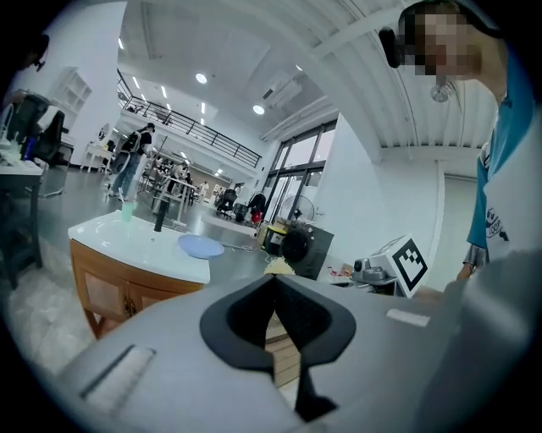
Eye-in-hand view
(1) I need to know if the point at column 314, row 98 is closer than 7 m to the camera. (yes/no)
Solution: yes
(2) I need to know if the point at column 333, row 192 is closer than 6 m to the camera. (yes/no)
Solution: yes
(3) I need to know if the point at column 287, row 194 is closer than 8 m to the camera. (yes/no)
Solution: yes
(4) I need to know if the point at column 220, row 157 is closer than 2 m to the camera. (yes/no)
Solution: no
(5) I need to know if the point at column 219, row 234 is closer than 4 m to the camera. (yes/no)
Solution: yes
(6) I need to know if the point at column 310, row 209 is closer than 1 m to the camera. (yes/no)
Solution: no
